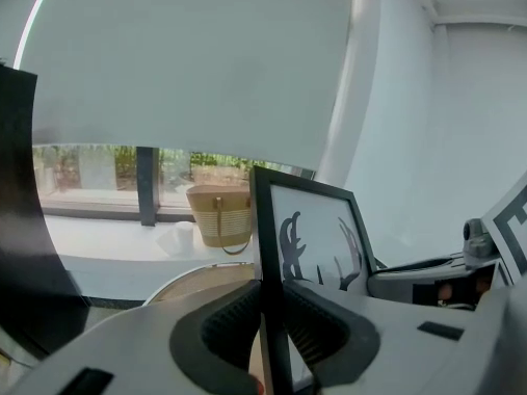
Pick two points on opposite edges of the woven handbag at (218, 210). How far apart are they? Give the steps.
Real span ≈ 26.0 cm
Edge pixels: (218, 186), (220, 247)
Span in pixels = √((220 - 218)² + (247 - 186)²) = 61 px
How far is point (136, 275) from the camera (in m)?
0.492
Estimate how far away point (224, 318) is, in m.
0.069
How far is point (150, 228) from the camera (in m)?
0.652
